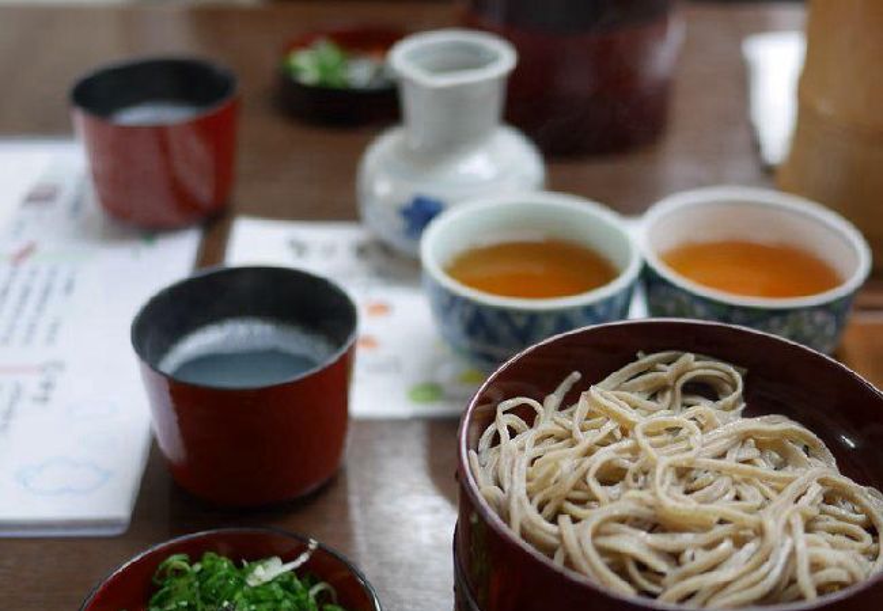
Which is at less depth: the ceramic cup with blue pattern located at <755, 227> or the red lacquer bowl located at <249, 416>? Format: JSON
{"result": "red lacquer bowl"}
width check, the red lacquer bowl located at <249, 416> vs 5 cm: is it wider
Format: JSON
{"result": true}
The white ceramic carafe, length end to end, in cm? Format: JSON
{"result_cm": 10.8}
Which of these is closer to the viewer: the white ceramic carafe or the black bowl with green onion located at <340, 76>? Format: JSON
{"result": "white ceramic carafe"}
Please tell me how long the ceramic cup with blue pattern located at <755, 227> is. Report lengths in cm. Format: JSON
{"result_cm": 9.8}
